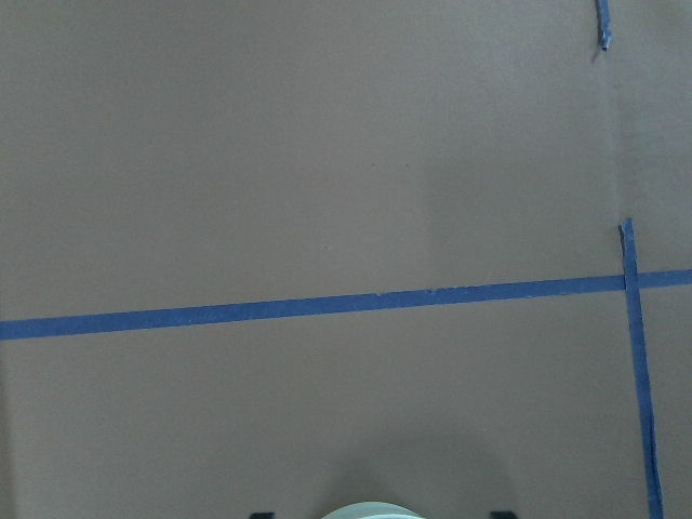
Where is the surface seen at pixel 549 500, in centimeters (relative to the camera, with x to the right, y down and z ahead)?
(12.6, 14.7, 31.0)

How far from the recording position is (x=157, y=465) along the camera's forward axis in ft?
0.91

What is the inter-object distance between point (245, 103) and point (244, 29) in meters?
0.04

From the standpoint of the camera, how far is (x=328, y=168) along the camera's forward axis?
0.996 ft

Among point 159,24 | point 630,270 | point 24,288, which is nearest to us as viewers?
point 24,288

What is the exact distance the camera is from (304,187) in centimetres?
30.0

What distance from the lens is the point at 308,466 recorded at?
0.29 m

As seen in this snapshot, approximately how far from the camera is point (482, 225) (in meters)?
0.32

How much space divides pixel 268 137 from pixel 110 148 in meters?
0.09

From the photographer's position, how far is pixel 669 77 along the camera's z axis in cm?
34.6

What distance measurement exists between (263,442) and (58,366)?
0.390ft

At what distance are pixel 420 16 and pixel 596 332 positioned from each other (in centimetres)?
23.1

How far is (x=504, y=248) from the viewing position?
318mm

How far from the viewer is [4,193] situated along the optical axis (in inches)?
10.78

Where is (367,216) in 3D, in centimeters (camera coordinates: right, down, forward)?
(1.2, -2.8, 30.5)

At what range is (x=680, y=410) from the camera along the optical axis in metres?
0.33

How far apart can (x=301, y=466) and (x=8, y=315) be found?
18.0 centimetres

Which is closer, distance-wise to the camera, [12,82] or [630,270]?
[12,82]

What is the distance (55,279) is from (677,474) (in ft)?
1.31

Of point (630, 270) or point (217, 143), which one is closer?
point (217, 143)

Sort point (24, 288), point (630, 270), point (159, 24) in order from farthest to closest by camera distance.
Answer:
point (630, 270), point (159, 24), point (24, 288)

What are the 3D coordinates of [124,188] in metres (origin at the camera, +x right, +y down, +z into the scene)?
(-0.125, -0.042, 0.284)

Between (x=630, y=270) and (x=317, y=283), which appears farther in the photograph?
(x=630, y=270)
